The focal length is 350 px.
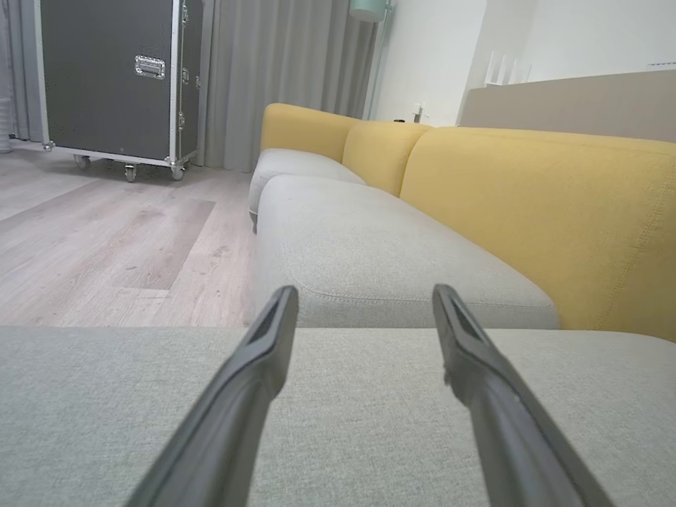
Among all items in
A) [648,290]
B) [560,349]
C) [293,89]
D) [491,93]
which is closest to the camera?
[560,349]

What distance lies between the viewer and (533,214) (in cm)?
79.9

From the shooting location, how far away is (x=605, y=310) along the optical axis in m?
0.619

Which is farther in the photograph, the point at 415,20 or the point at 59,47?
the point at 415,20

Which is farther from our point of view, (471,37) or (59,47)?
(59,47)

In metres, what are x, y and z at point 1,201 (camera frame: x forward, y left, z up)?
(1.551, 1.477, 0.231)

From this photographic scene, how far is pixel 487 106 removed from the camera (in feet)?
5.090

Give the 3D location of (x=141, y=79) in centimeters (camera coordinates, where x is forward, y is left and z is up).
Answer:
(207.1, 113.2, 100.4)

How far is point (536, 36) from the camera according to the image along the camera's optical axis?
1.611 m

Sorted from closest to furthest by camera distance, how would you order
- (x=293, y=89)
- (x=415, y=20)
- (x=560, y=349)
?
(x=560, y=349)
(x=415, y=20)
(x=293, y=89)

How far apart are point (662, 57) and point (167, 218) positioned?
2.073 metres

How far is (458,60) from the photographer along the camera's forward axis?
179.3 cm

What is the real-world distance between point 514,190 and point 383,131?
1156 millimetres

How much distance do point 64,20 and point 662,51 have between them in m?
2.742

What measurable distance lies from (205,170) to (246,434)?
10.743ft

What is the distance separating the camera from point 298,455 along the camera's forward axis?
19.5cm

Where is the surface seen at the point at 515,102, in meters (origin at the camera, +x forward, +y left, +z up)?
(1.367, -0.721, 0.618)

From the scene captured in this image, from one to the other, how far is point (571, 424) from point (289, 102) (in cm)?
347.8

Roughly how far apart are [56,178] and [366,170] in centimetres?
179.0

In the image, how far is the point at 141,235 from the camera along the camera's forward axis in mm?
1471

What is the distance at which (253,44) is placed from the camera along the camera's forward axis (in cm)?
308.3

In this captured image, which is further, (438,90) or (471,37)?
(438,90)

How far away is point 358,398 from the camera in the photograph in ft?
0.817
